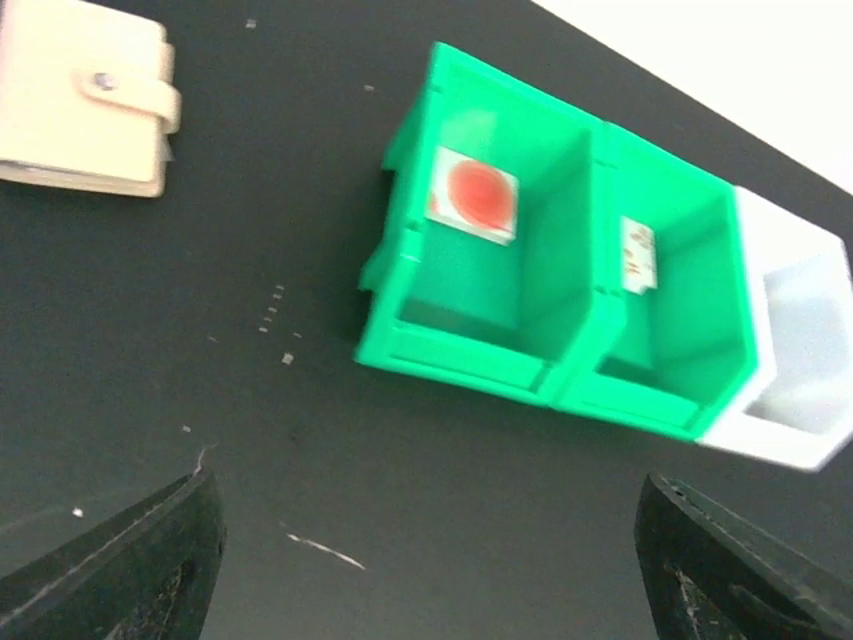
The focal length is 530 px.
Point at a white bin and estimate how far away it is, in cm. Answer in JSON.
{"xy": [789, 419], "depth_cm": 40.2}
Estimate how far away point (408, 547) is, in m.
0.280
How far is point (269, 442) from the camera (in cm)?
26.9
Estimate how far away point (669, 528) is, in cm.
8.2
